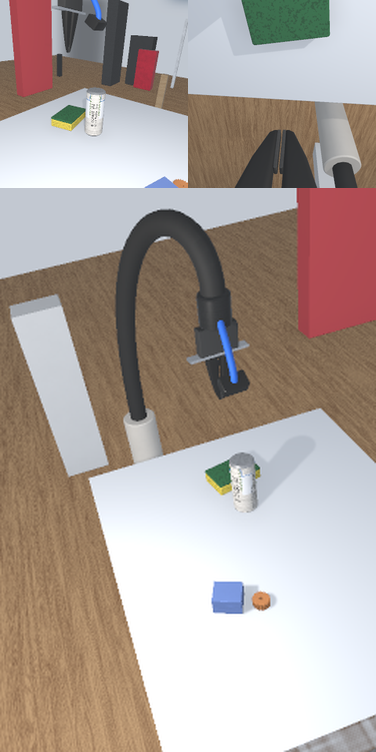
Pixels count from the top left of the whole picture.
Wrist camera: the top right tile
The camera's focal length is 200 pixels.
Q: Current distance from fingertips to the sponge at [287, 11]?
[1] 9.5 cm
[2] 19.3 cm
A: 2
